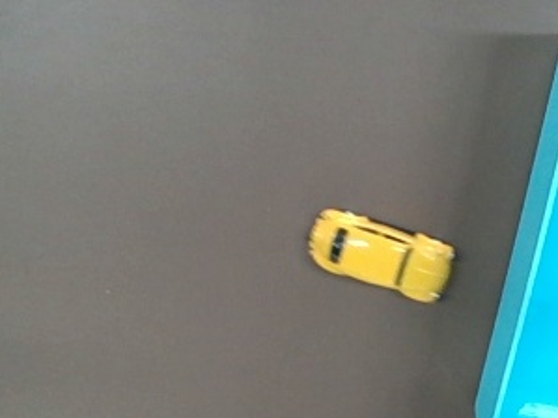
Say the depth of point (174, 357). Round it. Reply in plain English. Answer: Point (174, 357) is at a depth of 58 cm.
depth of point (269, 392)
Round it. Reply in plain English. Answer: The image puts point (269, 392) at a depth of 57 cm.
If I'm looking through this camera, how far away is point (547, 254)? Round it. Reply in plain English. Answer: Along the camera's viewing axis, point (547, 254) is 53 cm out.
So how far away from us is point (426, 114) in this picture? Round it. Reply in plain English. Answer: From the look of it, point (426, 114) is 53 cm from the camera.
What's the z-distance of point (461, 96) from the camera? Round it. Reply in plain English. Answer: The camera sees point (461, 96) at a depth of 53 cm.
